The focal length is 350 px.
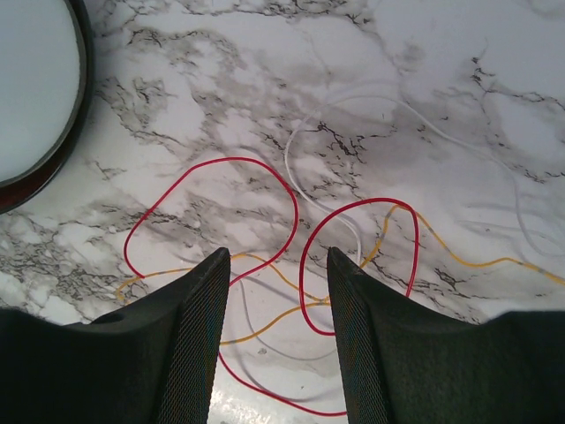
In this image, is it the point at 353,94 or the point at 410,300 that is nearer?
the point at 410,300

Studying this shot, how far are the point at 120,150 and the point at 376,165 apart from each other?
0.175 meters

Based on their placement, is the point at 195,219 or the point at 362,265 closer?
the point at 362,265

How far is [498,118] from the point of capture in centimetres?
19.0

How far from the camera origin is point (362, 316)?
0.083 meters

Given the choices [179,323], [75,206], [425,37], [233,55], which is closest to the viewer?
[179,323]

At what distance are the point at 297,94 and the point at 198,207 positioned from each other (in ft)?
0.320

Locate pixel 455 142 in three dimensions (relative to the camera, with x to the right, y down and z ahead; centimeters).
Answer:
(9.7, -4.0, 19.5)

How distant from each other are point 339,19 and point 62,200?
0.758 feet

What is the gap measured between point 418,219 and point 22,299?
297mm

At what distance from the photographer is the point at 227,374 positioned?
0.233 metres

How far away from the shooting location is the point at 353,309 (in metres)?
0.093

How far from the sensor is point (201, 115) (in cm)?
22.9

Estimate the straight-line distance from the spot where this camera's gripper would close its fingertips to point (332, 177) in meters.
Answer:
0.082

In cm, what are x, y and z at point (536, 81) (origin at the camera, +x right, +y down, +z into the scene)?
(13.6, -7.1, 18.5)

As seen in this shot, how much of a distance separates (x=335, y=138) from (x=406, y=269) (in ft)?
0.292

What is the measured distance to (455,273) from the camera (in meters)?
0.198

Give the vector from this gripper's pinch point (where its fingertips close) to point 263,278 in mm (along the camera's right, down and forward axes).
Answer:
(-8, 24, 75)

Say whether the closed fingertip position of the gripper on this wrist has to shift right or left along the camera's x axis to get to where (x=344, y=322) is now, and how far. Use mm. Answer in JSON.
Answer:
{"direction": "right", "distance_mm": 24}

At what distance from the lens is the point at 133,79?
23.9 centimetres

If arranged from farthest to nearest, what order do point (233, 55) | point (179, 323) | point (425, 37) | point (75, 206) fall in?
1. point (75, 206)
2. point (233, 55)
3. point (425, 37)
4. point (179, 323)

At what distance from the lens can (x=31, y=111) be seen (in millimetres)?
232

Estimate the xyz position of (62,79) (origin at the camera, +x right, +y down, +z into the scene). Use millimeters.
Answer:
(-145, -88, 224)

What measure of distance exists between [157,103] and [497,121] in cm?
21.1

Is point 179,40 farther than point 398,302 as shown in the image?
Yes

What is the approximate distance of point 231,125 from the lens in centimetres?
22.5

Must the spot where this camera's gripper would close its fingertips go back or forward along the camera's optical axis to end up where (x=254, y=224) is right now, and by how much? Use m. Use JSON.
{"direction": "forward", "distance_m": 0.075}
